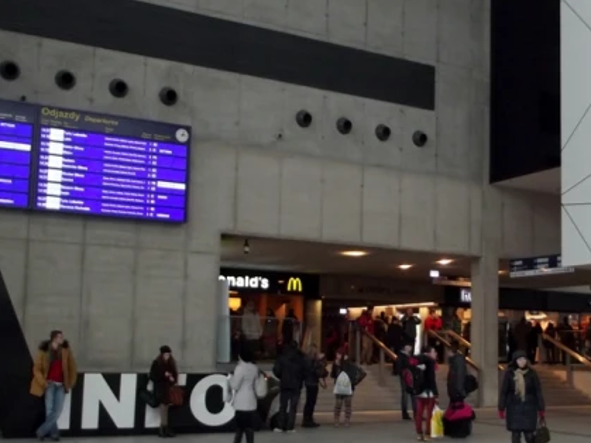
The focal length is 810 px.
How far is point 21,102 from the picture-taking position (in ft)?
51.9

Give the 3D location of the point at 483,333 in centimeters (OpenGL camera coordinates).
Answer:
(488, -292, -2083)

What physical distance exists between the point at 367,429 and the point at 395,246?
5.80 meters

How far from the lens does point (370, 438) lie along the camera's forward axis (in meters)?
13.6

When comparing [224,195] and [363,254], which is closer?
[224,195]

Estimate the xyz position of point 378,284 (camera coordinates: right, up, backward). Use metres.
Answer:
(3.01, -2.28, -29.21)

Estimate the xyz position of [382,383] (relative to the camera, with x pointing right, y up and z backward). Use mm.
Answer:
(2268, -4190, -20812)

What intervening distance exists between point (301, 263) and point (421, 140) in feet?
22.0

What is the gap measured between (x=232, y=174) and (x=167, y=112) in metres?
1.87

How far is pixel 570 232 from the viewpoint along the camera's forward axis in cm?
1757

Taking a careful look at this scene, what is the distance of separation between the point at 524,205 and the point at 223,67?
913cm

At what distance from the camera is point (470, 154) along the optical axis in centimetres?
2116

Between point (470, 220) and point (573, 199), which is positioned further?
point (470, 220)

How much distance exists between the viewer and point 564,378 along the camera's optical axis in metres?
24.8

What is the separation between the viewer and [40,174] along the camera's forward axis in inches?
621

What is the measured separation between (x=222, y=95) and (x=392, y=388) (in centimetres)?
865

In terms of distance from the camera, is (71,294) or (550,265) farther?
(550,265)

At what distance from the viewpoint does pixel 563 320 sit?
36594 millimetres

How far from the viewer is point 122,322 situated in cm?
1620

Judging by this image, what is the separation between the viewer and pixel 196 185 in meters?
17.4

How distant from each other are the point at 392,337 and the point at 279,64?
7845 millimetres
